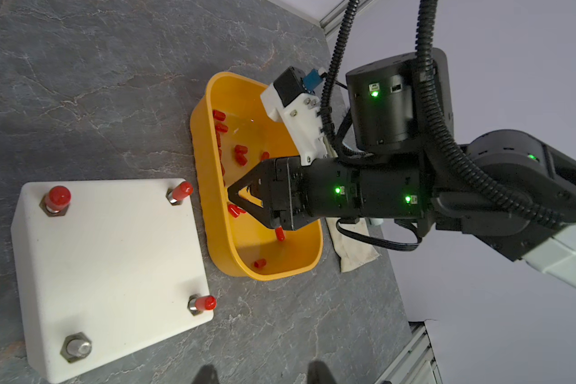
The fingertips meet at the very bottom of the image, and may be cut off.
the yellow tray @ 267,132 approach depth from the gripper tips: 418 millimeters
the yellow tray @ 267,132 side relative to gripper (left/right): Right
